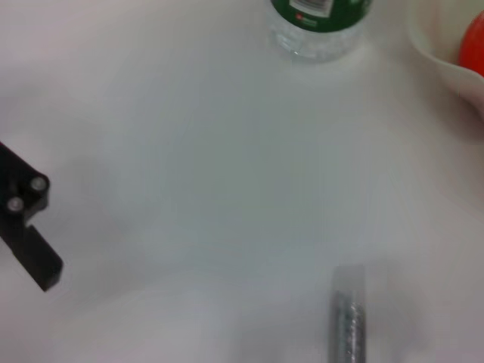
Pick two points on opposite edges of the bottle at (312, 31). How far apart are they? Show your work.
Real span ≈ 5.4 cm
Edge pixels: (271, 31), (361, 31)
Span in pixels = 361 - 271 = 90 px
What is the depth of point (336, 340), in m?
0.21
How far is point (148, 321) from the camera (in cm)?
22.0
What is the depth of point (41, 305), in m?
0.22
